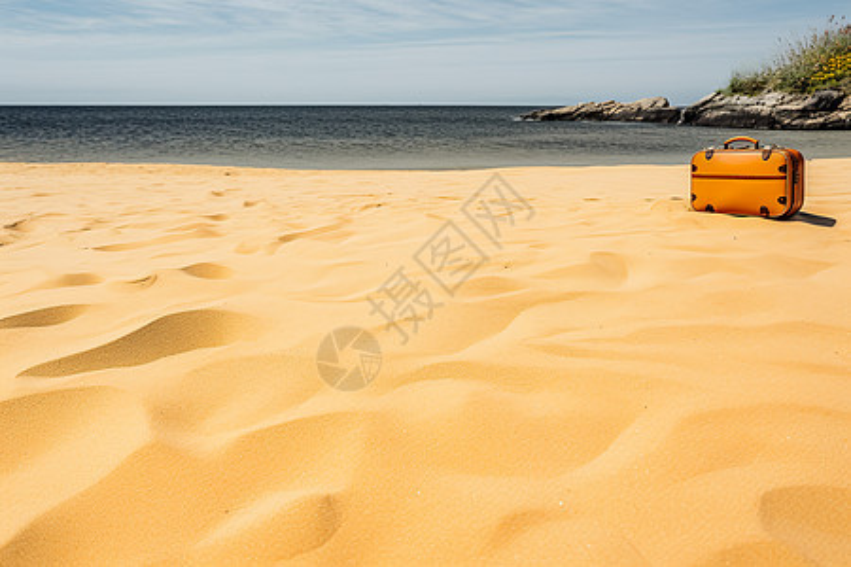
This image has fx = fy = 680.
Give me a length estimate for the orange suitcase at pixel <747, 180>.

Roughly 0.5 m

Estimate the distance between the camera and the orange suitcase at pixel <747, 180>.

Roughly 3.4 m

